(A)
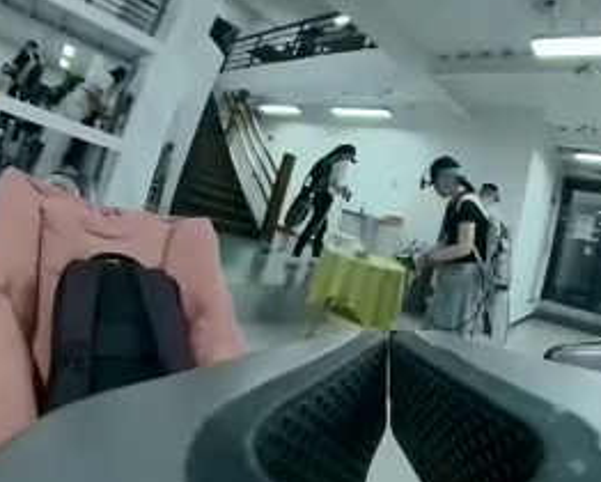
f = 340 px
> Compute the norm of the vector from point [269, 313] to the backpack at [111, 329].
2.19 meters
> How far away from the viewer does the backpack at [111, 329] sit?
0.73 meters
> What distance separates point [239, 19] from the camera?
7.77 meters
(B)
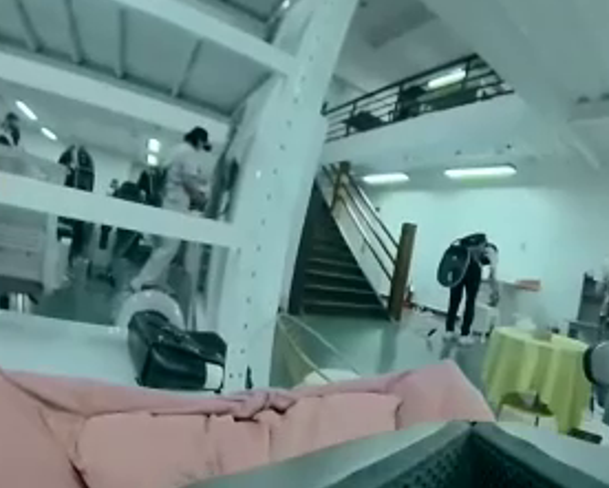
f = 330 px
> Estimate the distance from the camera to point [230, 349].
0.82 meters
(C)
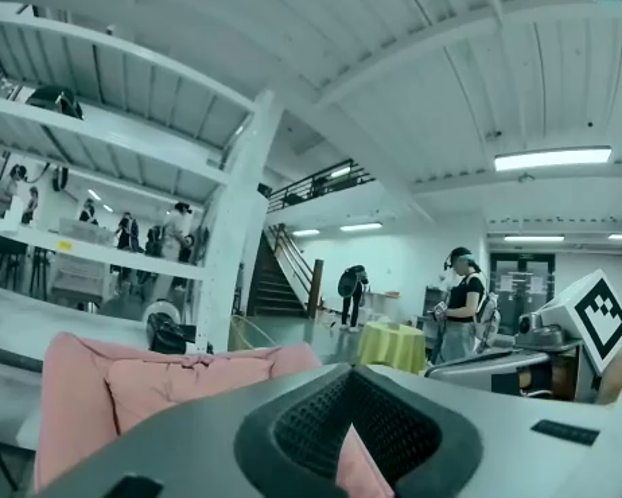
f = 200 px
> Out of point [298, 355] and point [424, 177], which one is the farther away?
Point [424, 177]
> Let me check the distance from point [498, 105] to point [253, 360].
2.56 meters
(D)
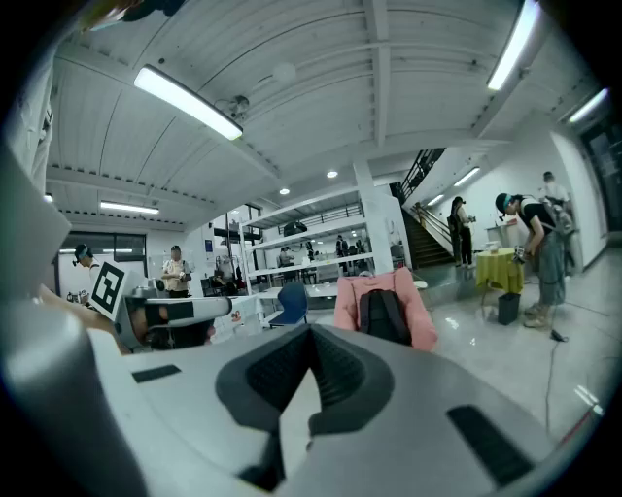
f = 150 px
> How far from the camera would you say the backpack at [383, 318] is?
0.85 meters
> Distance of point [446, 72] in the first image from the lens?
3.06 meters
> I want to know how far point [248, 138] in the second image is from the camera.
1.29 meters
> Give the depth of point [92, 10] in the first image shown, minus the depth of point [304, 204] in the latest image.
-0.88 meters
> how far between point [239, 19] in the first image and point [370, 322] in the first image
8.44 meters
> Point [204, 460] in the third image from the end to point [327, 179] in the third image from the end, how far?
5.71 meters
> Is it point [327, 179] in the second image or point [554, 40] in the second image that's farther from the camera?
Point [327, 179] in the second image
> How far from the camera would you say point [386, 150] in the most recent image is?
2.07 meters
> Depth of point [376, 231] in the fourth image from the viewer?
2.07 meters
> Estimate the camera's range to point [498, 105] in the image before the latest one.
1.18 meters
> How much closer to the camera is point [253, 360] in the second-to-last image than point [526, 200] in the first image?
3.03 meters
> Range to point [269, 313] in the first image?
2.88 meters
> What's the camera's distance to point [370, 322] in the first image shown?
2.31 meters
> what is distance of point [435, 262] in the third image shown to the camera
3.39 meters
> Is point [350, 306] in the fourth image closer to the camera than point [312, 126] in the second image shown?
Yes
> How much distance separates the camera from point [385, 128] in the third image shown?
2.08 meters
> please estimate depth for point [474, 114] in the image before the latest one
1.41 meters
